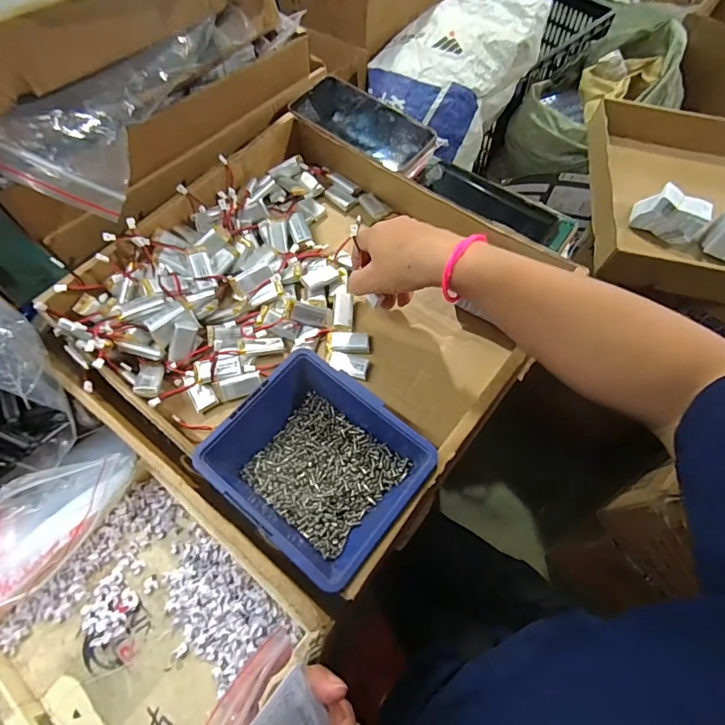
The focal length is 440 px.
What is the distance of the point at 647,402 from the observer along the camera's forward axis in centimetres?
28.5

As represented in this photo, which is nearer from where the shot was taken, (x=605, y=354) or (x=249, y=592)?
(x=605, y=354)

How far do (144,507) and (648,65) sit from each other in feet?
4.816

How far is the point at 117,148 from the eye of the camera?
0.351m

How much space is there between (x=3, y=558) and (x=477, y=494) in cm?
95.8

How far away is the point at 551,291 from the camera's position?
0.287m

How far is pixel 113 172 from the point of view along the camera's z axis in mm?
356

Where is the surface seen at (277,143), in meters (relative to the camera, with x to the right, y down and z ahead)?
(-0.098, -0.253, 0.506)

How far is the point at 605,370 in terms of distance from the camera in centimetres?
28.8

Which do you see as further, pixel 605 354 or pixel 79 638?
pixel 79 638

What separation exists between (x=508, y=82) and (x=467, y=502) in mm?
1051

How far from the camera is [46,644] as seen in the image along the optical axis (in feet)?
1.029

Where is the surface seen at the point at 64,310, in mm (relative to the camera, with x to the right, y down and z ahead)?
(-274, -48, 404)

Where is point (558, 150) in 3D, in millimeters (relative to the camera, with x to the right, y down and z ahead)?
(510, -550, 1141)

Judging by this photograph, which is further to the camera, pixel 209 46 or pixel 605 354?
pixel 209 46

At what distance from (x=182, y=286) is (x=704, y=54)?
147.4 centimetres

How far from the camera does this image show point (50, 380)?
35.1cm

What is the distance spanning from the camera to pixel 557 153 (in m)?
1.148

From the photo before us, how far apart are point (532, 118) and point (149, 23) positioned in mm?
1065

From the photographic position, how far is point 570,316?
0.284 m

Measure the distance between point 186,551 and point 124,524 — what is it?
56 millimetres

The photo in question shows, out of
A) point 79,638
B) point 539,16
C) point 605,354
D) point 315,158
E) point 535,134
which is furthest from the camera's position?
point 535,134

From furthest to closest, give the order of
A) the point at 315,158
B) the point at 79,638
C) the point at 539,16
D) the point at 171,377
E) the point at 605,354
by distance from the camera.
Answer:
the point at 539,16
the point at 315,158
the point at 171,377
the point at 79,638
the point at 605,354
